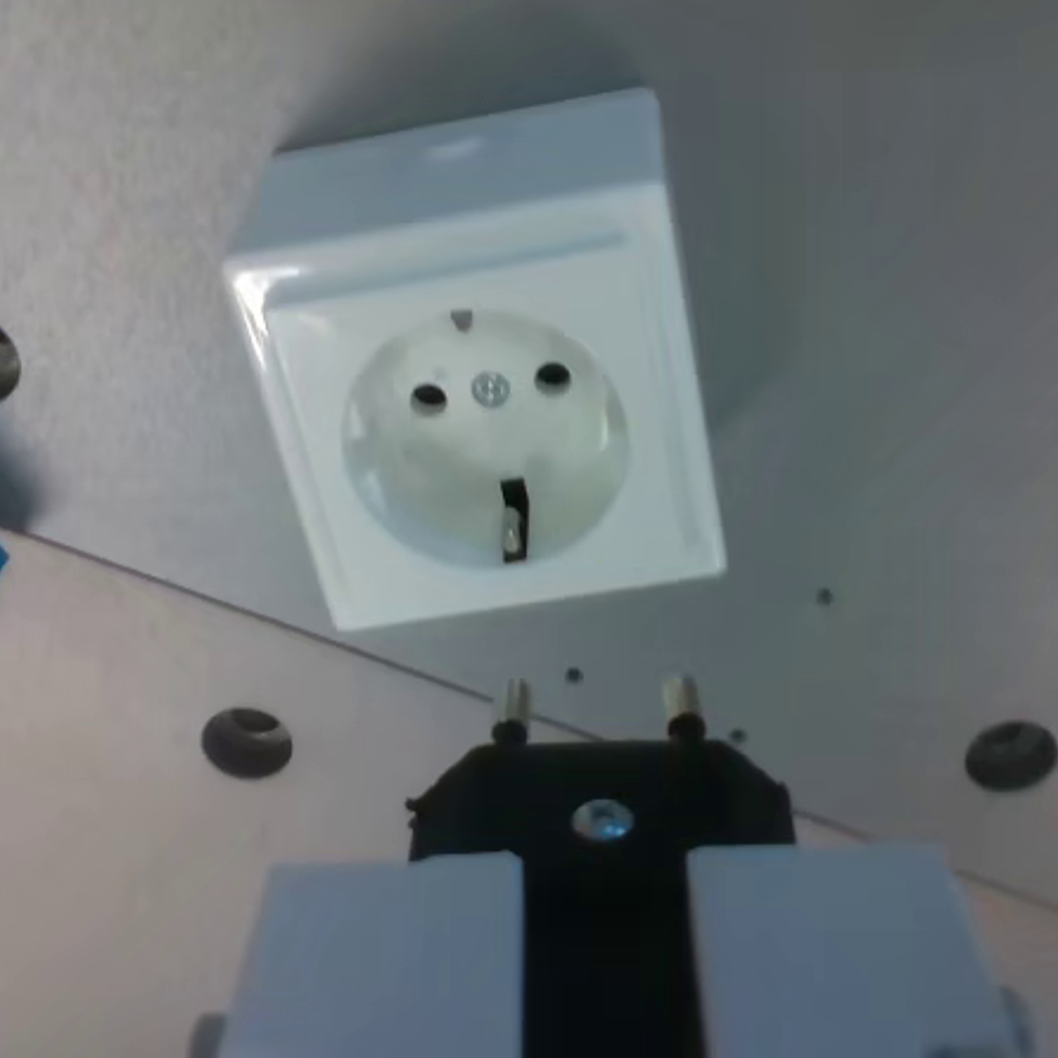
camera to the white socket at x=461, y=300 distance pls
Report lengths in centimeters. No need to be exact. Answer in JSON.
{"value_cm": 19}
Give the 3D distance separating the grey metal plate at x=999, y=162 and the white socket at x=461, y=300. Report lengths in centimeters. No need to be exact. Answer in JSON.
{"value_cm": 9}
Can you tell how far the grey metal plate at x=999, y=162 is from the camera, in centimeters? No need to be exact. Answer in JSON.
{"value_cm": 23}
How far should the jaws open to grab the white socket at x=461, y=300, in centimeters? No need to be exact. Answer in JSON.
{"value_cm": 6}
